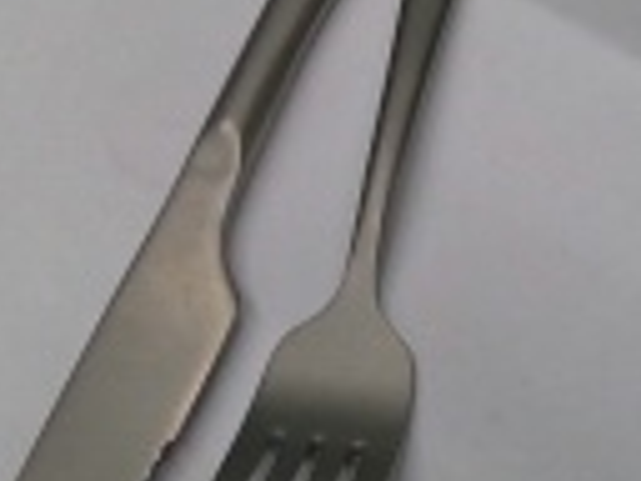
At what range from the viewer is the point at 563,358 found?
165mm

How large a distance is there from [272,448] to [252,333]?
22mm

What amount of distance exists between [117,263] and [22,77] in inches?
2.30

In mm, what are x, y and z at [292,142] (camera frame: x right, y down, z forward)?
(-5, -18, 201)

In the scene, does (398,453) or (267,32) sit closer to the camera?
(398,453)

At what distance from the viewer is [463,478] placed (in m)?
0.15

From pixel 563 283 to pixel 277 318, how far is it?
46mm

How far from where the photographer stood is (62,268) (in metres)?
0.19

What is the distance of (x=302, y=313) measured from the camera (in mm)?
176

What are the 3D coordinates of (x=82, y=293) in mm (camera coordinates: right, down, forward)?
(-40, 9, 183)

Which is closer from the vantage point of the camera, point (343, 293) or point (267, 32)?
point (343, 293)

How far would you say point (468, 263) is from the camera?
179 mm

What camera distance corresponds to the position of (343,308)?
17.4 centimetres

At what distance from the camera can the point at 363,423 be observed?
0.525 ft

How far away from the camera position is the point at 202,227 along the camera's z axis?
0.19 metres

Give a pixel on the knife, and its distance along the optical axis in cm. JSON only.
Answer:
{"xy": [92, 433], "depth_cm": 16.4}

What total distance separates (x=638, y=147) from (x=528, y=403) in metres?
0.06
